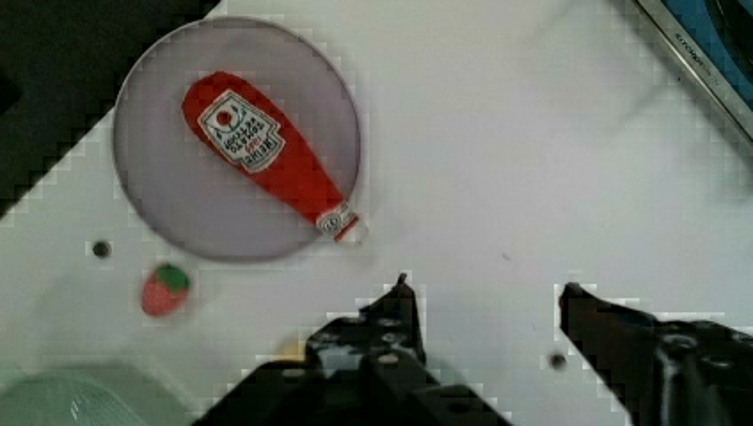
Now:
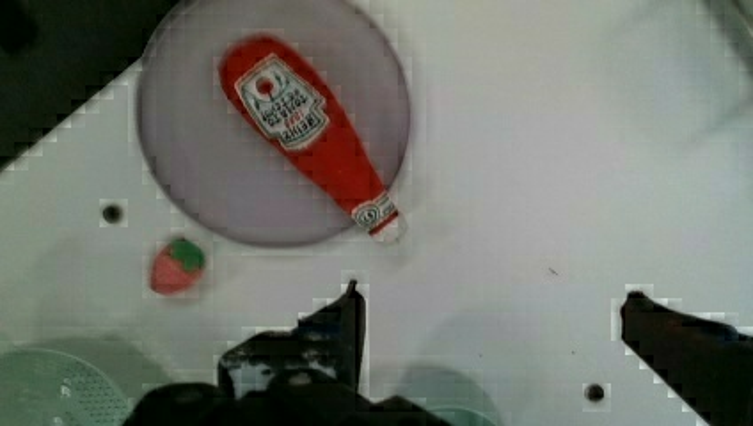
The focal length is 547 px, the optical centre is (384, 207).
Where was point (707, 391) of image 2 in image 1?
on the gripper
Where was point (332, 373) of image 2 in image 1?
on the gripper
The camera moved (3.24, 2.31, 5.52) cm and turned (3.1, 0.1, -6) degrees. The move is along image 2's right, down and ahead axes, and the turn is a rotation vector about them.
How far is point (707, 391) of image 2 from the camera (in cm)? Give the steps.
Same point in image 1: it moves with the camera, so can't triangulate
Depth by eye: about 12.8 cm
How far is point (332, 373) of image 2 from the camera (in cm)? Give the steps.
Same point in image 1: it moves with the camera, so can't triangulate
Depth by eye: about 10.9 cm
